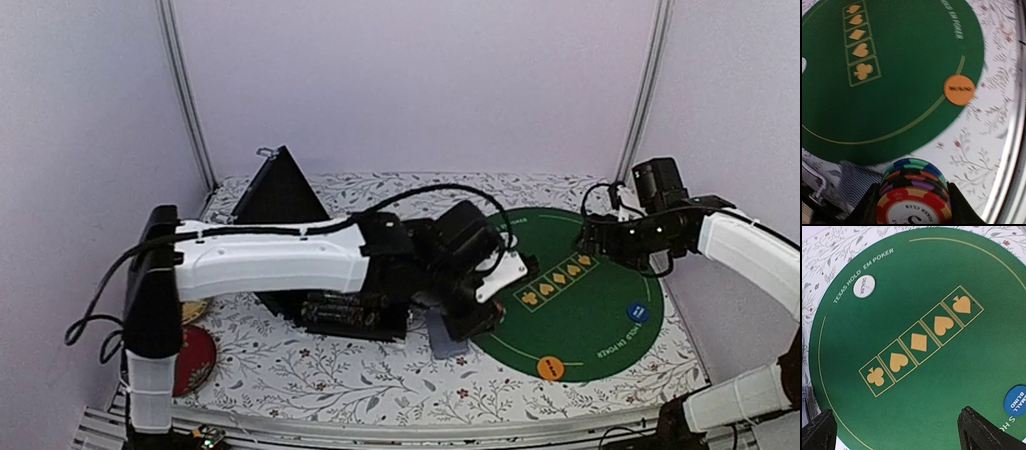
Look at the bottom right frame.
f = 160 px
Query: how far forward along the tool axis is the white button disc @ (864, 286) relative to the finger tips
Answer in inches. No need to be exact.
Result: 10 in.
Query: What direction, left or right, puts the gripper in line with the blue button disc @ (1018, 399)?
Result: Right.
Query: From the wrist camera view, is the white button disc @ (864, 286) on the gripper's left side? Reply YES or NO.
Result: YES.
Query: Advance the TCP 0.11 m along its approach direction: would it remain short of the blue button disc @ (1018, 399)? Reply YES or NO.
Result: NO.
